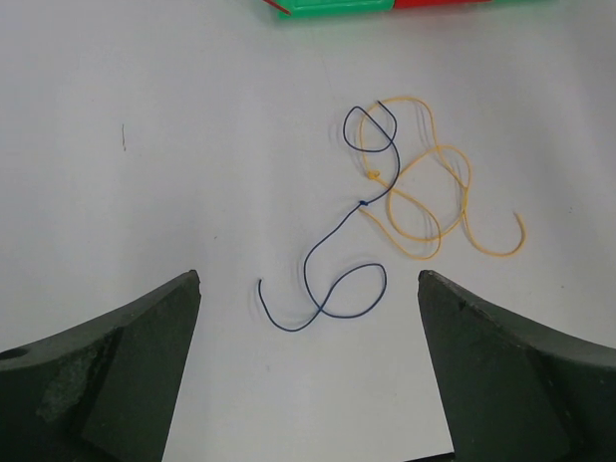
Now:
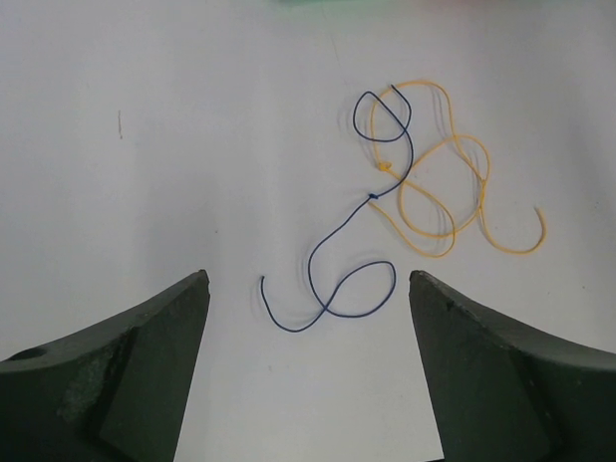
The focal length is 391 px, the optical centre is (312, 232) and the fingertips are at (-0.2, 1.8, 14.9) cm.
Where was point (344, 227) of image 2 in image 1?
[336, 232]
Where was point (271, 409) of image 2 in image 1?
[270, 408]
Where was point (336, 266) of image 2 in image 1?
[330, 269]
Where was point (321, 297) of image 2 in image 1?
[316, 298]
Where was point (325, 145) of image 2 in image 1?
[317, 156]
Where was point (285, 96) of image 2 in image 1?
[278, 111]
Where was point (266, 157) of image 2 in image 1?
[261, 168]
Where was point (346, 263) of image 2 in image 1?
[339, 266]
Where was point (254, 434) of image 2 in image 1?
[254, 433]
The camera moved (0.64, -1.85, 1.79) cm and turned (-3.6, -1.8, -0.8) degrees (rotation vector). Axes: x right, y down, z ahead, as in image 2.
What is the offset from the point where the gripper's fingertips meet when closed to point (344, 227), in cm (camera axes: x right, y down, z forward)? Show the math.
Same point in image 1: (336, 232)
Lens distortion: small
Without the rotation = (336, 232) rotated by (3.6, 1.8, 0.8) degrees = (349, 208)
Shift in y = 208 - 227 = -19 px
Pixels from centre = 208 - 232 = -24 px
Depth = (focal length * move down - pixels from centre * move ahead) / shift = (391 * (-1.85) - (-24) * 1.79) / (-19) = (-723.35 - (-42.96)) / (-19) = -680.39 / (-19) = 35.8 cm
Right of the camera = (x - centre x) * depth / focal length = (344 - 312) * 35.8 / 391 = 2.9 cm
Down from the camera = (y - centre y) * depth / focal length = (227 - 232) * 35.8 / 391 = -0.5 cm
From the fingertips = (right, down, depth) - fingertips = (2.9, -0.5, 35.8) - (-0.2, 1.8, 14.9) = (3.1, -2.3, 20.9) cm
Between the fingers? no
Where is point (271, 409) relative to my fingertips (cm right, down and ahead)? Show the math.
Same point in image 1: (270, 408)
Lens distortion: small
Without the rotation = (270, 408) rotated by (3.6, 1.8, 0.8) degrees = (281, 378)
Shift in y = 378 - 409 = -31 px
Pixels from centre = 378 - 232 = 146 px
Depth = (focal length * move down - pixels from centre * move ahead) / shift = (391 * (-1.85) - 146 * 1.79) / (-31) = (-723.35 - 261.34) / (-31) = -984.69 / (-31) = 31.8 cm
Right of the camera ≈ -3.3 cm
Down from the camera ≈ 14.5 cm
From the fingertips = (right, down, depth) - fingertips = (-3.3, 14.5, 31.8) - (-0.2, 1.8, 14.9) = (-3.1, 12.7, 16.9) cm
Between the fingers? no
